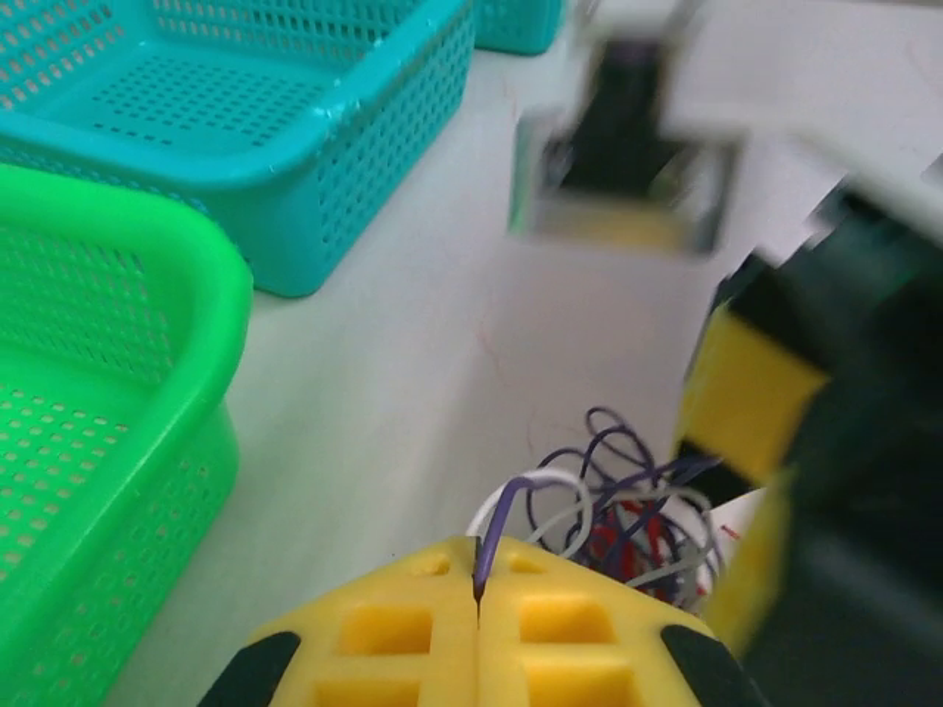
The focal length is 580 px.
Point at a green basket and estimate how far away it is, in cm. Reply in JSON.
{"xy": [125, 287], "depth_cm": 20.8}
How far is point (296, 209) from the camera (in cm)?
22.9
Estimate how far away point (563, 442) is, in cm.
23.8
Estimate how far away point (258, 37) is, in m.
0.423
